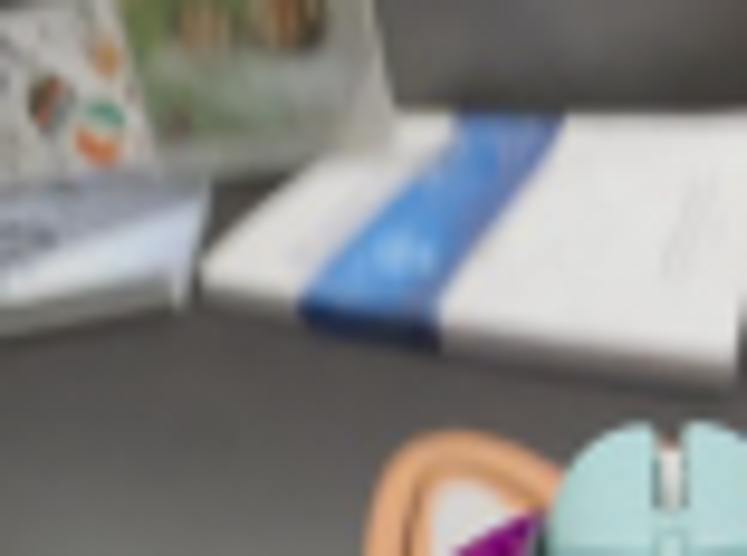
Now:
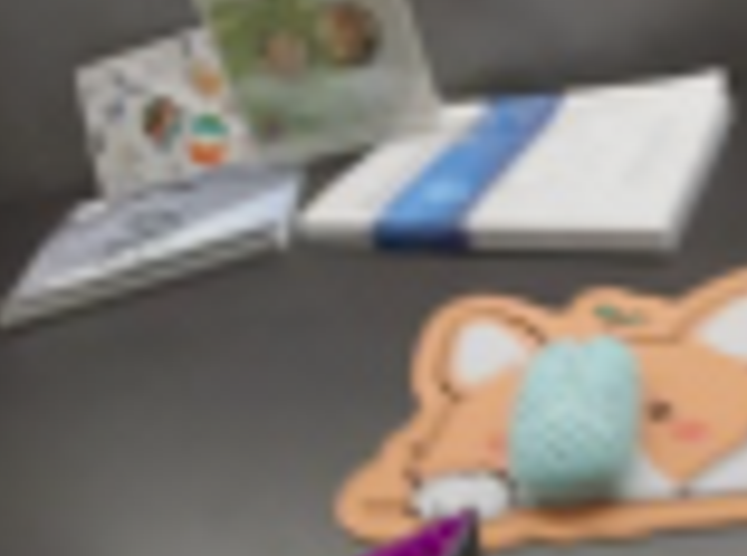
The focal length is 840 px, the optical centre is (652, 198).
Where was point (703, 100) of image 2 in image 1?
out of view
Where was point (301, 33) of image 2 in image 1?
[227, 7]
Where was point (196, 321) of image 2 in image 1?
[62, 401]
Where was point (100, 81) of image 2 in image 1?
out of view
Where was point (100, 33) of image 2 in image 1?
out of view
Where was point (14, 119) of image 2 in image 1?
out of view
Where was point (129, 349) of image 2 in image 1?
out of view
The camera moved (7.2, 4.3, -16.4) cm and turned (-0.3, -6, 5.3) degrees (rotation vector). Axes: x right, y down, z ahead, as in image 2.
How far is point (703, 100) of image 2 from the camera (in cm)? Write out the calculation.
Same point in image 1: out of view, so can't triangulate
Depth ≈ 67.3 cm
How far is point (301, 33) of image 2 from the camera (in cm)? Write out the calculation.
Same point in image 1: (227, 7)
Lens distortion: too large to triangulate
Depth ≈ 71.5 cm
